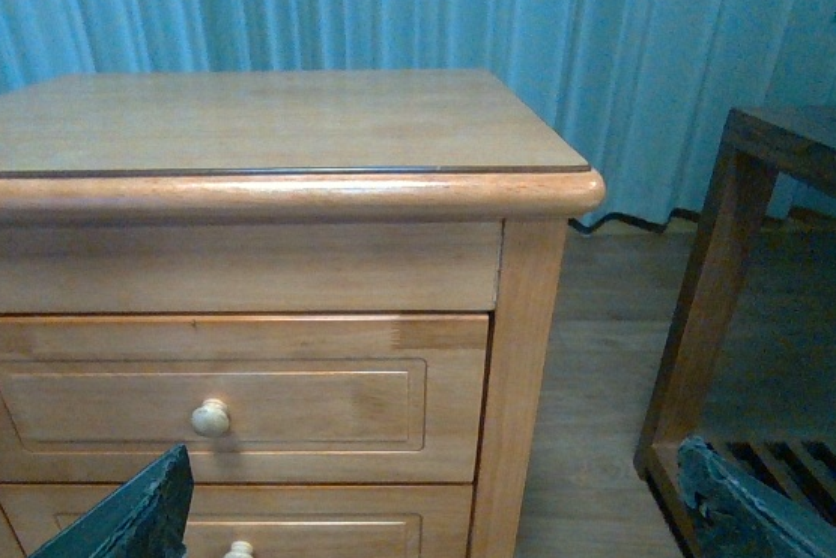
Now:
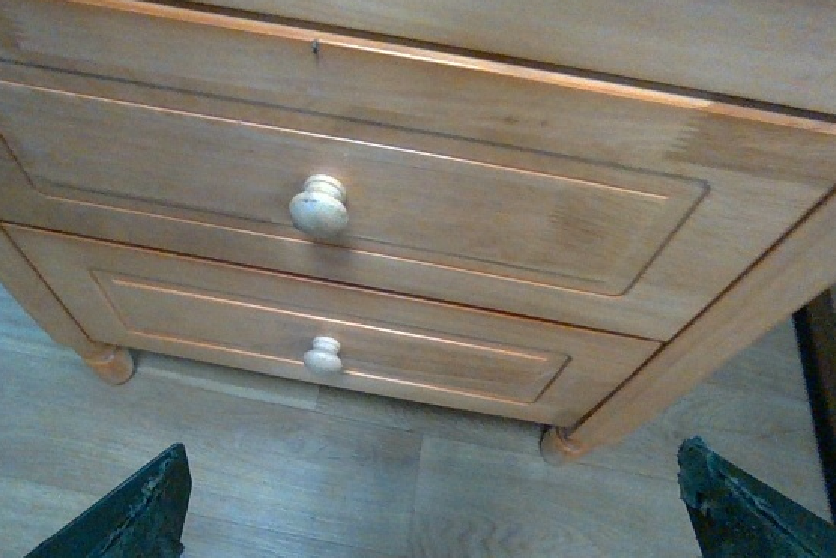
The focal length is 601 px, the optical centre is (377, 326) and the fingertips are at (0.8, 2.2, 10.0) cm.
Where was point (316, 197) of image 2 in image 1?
[206, 409]
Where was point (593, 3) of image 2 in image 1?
[319, 280]
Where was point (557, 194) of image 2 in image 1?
[347, 383]
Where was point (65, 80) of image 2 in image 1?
[56, 366]
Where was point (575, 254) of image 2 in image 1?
[378, 423]
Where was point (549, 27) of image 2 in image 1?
[303, 294]
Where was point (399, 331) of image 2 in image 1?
[291, 522]
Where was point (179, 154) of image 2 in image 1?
[122, 402]
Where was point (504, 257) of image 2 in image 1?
[337, 436]
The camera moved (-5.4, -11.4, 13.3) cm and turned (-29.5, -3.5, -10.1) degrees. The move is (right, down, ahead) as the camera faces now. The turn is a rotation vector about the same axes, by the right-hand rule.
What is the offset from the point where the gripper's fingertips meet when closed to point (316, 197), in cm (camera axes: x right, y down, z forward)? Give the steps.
Same point in image 1: (206, 409)
Lens distortion: small
Corrected for the turn = (206, 409) rotated by (29.5, 3.5, 10.1) degrees = (250, 59)
Disparity in y = 59 - 197 = -138 px
Pixels from centre = 59 - 326 = -267 px
Depth = (focal length * move down - pixels from centre * move ahead) / disparity = (601 * (-11.4) - (-267) * 13.3) / (-138) = (-6851.4 - (-3551.1)) / (-138) = -3300.3 / (-138) = 23.9 cm
Right of the camera = (x - centre x) * depth / focal length = (316 - 377) * 23.9 / 601 = -2.4 cm
Down from the camera = (y - centre y) * depth / focal length = (197 - 326) * 23.9 / 601 = -5.1 cm
From the fingertips = (right, down, depth) - fingertips = (-2.4, -5.1, 23.9) - (0.8, 2.2, 10.0) = (-3.2, -7.3, 13.9) cm
Between the fingers? no
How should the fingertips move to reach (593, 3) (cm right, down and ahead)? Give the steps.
Same point in image 1: (319, 280)
Lens distortion: small
Corrected for the turn = (319, 280) rotated by (29.5, 3.5, 10.1) degrees = (391, -84)
Disparity in x = 391 - 593 = -202 px
Pixels from centre = 391 - 377 = 14 px
Depth = (focal length * move right - pixels from centre * move ahead) / disparity = (601 * (-5.4) - 14 * 13.3) / (-202) = (-3245.4 - 186.2) / (-202) = -3431.6 / (-202) = 17.0 cm
Right of the camera = (x - centre x) * depth / focal length = (593 - 377) * 17.0 / 601 = 6.1 cm
Down from the camera = (y - centre y) * depth / focal length = (3 - 326) * 17.0 / 601 = -9.1 cm
From the fingertips = (right, down, depth) - fingertips = (6.1, -9.1, 17.0) - (0.8, 2.2, 10.0) = (5.3, -11.3, 7.0) cm
Between the fingers? no
